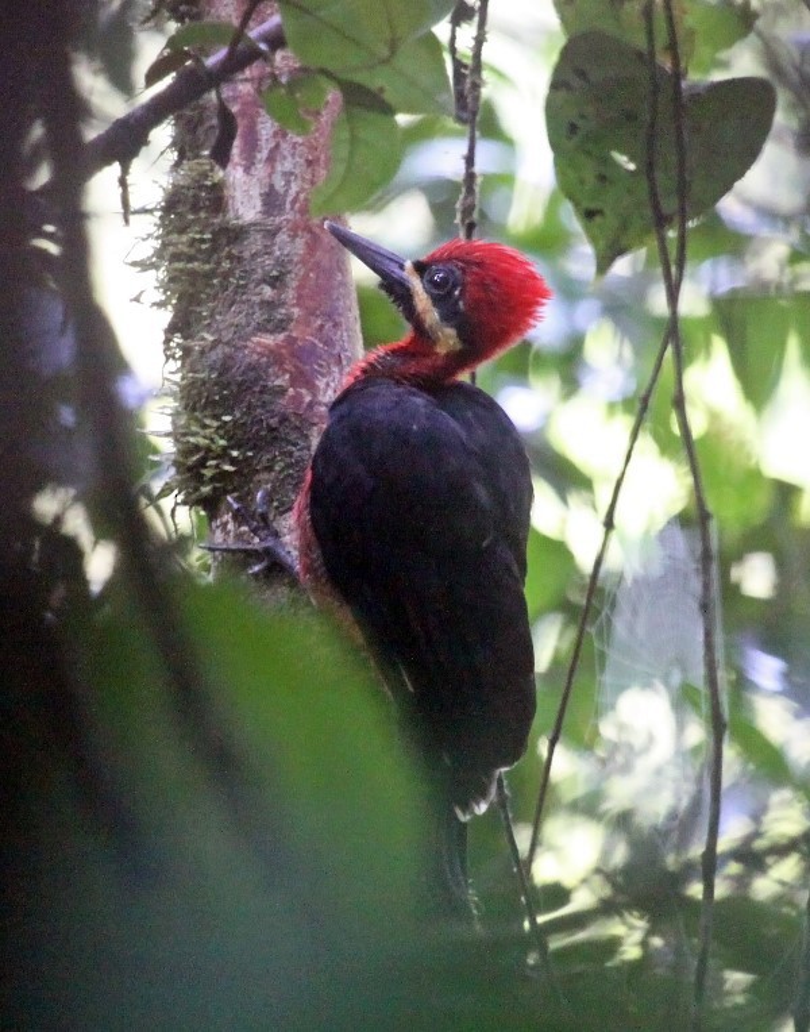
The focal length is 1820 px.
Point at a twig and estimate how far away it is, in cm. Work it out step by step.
Pixel: (591, 592)
Endpoints: (527, 863), (664, 332)
Size in pixels = sqrt((664 - 527)^2 + (863 - 332)^2) = 548 px
True size ≈ 23.0 cm
Distance from the camera = focal length * true size / size in pixels = 1820 * 23.0 / 548 = 76.4 cm
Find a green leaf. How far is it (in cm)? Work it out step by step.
Pixel: (621, 149)
Endpoints: (551, 141), (764, 138)
Size in pixels = sqrt((764 - 551)^2 + (141 - 138)^2) = 213 px
True size ≈ 9.1 cm
Distance from the camera = focal length * true size / size in pixels = 1820 * 9.1 / 213 = 77.8 cm
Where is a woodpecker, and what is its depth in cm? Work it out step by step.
Pixel: (434, 509)
Endpoints: (425, 258), (458, 817)
Size in pixels = sqrt((458 - 425)^2 + (817 - 258)^2) = 560 px
True size ≈ 26.6 cm
Distance from the camera = focal length * true size / size in pixels = 1820 * 26.6 / 560 = 86.5 cm
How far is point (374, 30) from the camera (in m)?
0.658
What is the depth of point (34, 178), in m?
0.442
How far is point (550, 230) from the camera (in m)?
1.168
